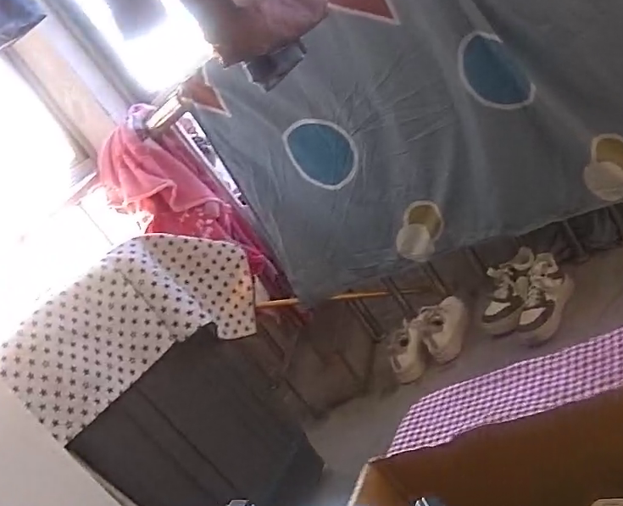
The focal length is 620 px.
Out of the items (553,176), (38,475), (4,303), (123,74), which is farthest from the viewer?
(123,74)

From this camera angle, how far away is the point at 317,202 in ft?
5.796

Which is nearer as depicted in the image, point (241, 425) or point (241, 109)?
point (241, 425)

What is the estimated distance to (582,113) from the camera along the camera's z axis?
1.350m

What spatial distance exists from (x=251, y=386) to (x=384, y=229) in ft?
1.919

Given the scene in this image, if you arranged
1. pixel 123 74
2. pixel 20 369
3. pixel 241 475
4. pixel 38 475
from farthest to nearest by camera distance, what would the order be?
pixel 123 74 → pixel 241 475 → pixel 20 369 → pixel 38 475

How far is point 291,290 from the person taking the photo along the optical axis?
6.550 feet

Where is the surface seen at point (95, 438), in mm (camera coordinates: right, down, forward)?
(-405, 332, 1095)

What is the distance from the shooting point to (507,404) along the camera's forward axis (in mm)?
542

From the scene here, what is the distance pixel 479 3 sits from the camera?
4.361 ft

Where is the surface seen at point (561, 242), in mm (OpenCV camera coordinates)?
(642, -42, 1560)

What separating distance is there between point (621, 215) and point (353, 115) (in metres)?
0.723

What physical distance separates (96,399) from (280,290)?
93.3 cm

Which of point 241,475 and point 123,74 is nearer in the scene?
point 241,475

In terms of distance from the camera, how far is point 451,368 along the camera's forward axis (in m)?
1.561

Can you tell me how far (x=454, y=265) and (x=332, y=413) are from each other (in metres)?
0.541

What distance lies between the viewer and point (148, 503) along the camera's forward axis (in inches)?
44.43

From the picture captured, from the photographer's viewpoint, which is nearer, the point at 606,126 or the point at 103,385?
the point at 103,385

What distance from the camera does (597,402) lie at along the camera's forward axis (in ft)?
1.028

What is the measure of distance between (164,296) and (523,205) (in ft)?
2.907

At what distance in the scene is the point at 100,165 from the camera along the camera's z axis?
6.466 feet

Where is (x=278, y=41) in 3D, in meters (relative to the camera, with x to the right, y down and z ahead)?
(-0.064, -0.404, 1.159)

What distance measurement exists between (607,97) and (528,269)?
475 millimetres
